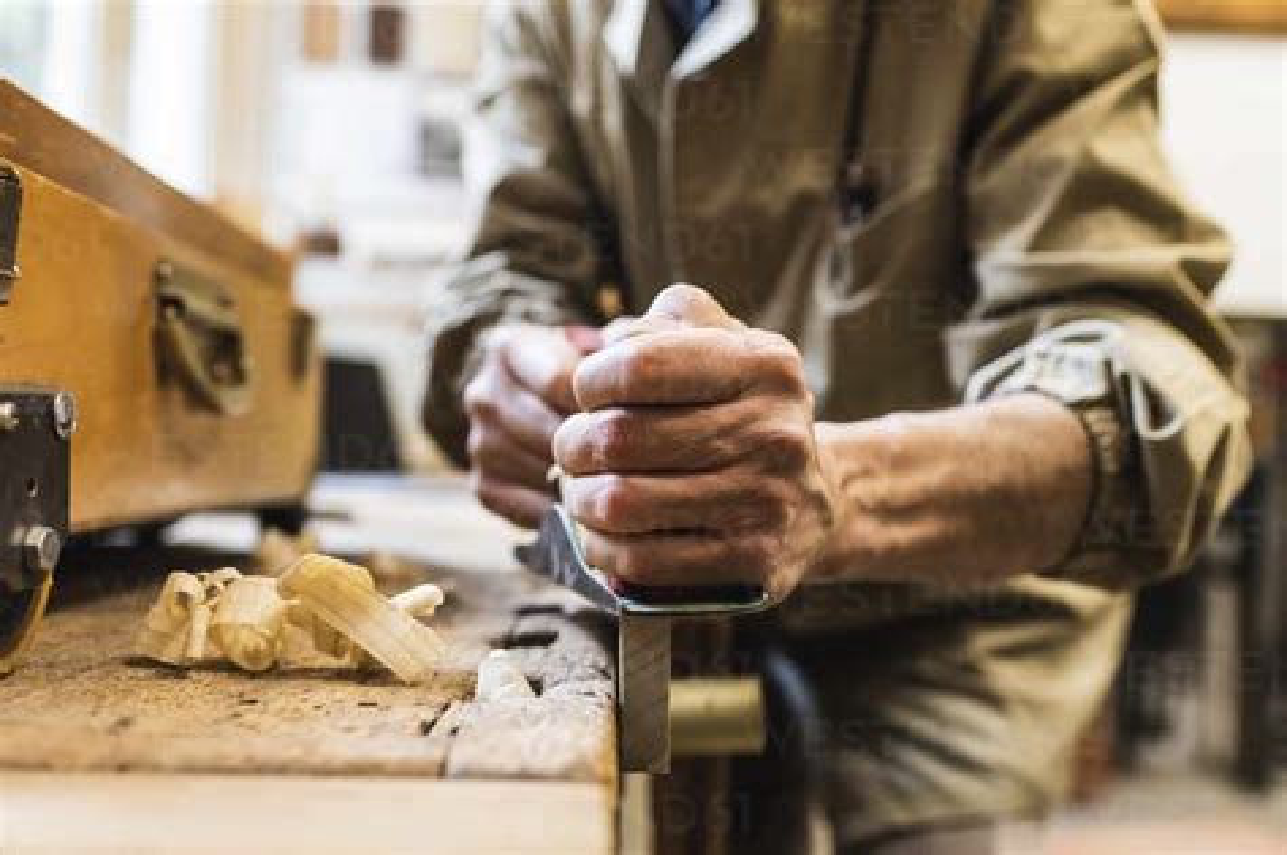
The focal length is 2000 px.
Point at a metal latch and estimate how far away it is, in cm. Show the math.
Pixel: (202, 340)
Edges: (169, 261), (234, 413)
Size in pixels = √((234 - 169)² + (413 - 261)²) = 165 px
Physical size ≈ 8.0 cm
Depth = focal length × physical size / size in pixels = 2000 × 8.0 / 165 = 97.0 cm
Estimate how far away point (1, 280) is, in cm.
74.2
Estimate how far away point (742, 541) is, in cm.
77.7
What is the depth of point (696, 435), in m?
0.765
